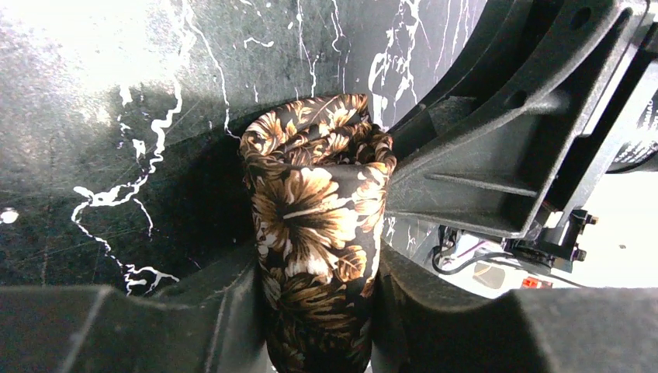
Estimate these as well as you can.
**Question:** Tell me the distance between the camera and point (429, 276).
**Answer:** 0.087 m.

**Question:** distance from camera to point (413, 191)?
**Answer:** 0.150 m.

**Question:** What's the camera depth reading for point (324, 294)?
**Answer:** 0.088 m.

**Question:** Which is the closer of the two, point (289, 340) or point (32, 130)?
**Answer:** Point (32, 130).

